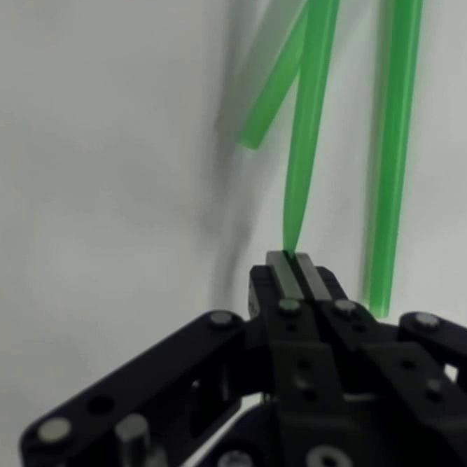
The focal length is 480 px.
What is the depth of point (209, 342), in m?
0.111
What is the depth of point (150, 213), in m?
0.190
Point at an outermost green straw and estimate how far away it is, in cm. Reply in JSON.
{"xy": [265, 108], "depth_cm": 16.3}
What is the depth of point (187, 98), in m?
0.167
